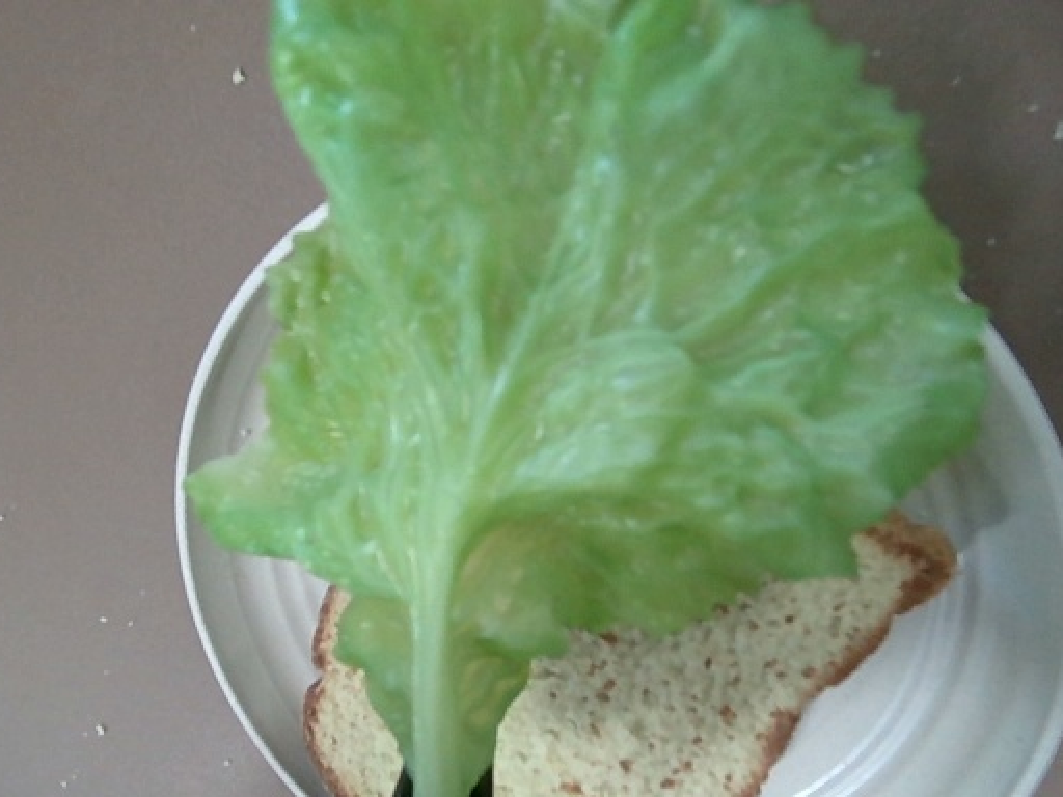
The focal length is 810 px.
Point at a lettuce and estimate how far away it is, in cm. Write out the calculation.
Location: (634, 333)
Edges: (247, 551), (846, 48)
Span in pixels = √((846 − 247)² + (551 − 48)²) = 782 px
Real span ≈ 10.9 cm
Distance = focal length × real span ÷ span in pixels = 810 × 10.9 ÷ 782 = 11.3 cm
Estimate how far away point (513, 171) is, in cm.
10.0
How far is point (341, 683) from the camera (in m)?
0.210
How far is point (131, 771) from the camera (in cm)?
29.2
